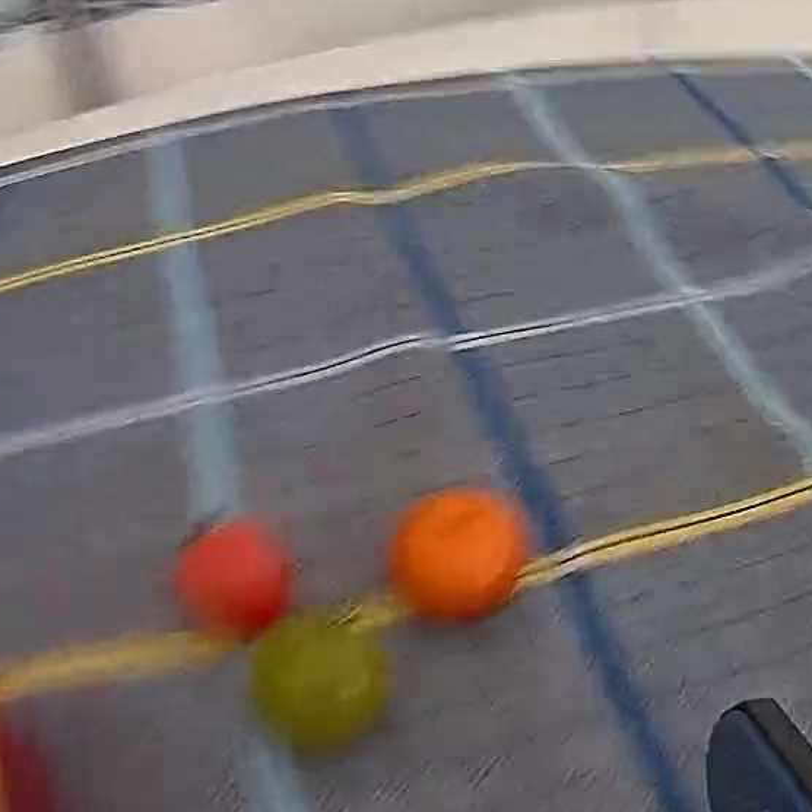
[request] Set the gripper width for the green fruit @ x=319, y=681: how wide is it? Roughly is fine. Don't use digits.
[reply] thirty-seven millimetres
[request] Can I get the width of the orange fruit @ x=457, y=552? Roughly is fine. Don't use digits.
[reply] forty-three millimetres
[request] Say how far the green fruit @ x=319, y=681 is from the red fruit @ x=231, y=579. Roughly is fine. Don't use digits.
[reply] forty-five millimetres
